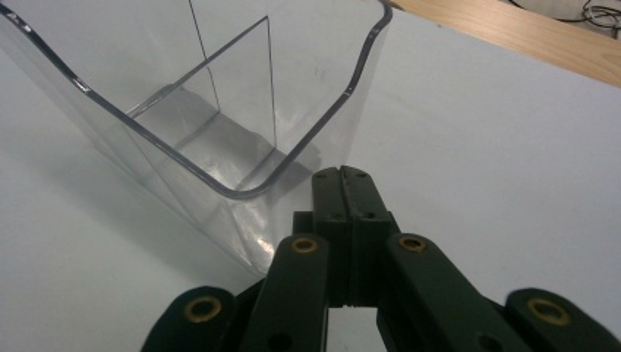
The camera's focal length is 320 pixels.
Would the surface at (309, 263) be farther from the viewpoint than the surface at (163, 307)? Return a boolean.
false
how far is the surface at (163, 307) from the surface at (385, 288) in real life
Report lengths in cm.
10.5 cm
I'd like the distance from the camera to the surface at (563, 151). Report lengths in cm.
18.7 cm
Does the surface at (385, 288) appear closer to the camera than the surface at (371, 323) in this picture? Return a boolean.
true
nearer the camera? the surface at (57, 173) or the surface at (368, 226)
the surface at (368, 226)
